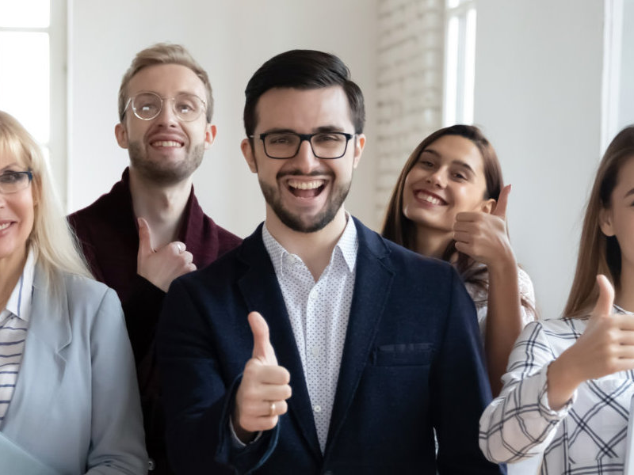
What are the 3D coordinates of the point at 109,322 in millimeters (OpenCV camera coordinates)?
(-405, 168, 1941)

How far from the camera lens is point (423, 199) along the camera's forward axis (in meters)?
2.45

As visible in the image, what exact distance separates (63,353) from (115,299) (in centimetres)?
17

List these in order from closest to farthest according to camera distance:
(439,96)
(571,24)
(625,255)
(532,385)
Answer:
(532,385) < (625,255) < (571,24) < (439,96)

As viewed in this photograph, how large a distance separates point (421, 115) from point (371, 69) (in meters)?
0.64

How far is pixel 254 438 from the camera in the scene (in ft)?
5.24

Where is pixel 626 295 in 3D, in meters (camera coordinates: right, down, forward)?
(0.60, 0.11, 2.09)

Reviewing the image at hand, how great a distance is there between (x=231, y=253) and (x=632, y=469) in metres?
0.76

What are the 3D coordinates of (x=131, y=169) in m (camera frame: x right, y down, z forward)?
(-0.48, -0.18, 2.61)

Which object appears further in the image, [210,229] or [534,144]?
[534,144]

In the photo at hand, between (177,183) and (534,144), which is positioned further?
(534,144)

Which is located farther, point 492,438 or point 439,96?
point 439,96

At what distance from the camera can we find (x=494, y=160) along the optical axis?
2.54m

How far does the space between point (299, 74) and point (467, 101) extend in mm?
3343

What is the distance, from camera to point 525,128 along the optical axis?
4.43 metres

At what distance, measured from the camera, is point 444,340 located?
5.78ft

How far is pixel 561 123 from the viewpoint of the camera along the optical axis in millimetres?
4172

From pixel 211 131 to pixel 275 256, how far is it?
0.97 meters

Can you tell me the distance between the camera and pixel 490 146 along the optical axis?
101 inches

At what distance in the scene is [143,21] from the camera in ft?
17.7

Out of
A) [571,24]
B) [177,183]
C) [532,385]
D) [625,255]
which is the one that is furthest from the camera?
[571,24]

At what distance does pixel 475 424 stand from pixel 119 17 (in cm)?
415

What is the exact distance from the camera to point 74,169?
5.29m
